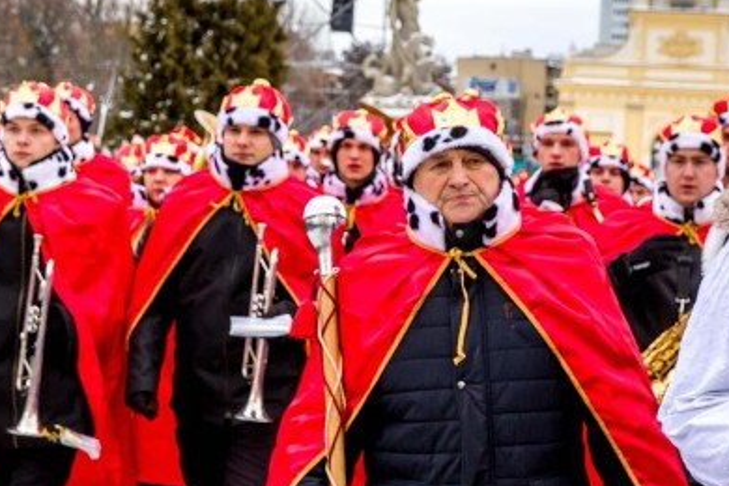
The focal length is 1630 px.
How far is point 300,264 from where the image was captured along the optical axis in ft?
23.5

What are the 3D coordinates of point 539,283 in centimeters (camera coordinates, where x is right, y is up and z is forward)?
(48, -11, 444)

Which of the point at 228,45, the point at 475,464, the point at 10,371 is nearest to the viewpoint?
the point at 475,464

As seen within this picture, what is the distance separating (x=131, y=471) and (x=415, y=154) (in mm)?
3392

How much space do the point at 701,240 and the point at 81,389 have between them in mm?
2975

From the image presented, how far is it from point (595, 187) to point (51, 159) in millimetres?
4727

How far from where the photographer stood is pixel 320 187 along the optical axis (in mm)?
8892

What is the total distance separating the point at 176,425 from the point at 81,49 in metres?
44.6

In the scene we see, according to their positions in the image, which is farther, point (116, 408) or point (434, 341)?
point (116, 408)

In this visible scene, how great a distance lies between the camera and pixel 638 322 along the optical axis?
7.56 metres

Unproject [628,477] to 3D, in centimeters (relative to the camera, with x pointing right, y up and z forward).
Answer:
(71, -63, 437)

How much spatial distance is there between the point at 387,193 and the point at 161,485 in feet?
7.27

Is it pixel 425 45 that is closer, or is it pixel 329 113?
pixel 425 45

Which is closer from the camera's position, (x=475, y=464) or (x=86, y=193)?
(x=475, y=464)

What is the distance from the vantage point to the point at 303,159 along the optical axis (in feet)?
37.8

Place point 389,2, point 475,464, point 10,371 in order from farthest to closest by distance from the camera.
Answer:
1. point 389,2
2. point 10,371
3. point 475,464

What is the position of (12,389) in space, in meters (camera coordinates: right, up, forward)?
(-1.38, -0.58, 6.53)

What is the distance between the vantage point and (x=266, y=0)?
35765 mm

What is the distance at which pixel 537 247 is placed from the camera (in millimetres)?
4532

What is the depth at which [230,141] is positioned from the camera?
23.9ft

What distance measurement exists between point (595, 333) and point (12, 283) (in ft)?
10.0

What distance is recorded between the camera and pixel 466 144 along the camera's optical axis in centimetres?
454

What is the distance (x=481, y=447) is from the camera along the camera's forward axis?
4191 mm
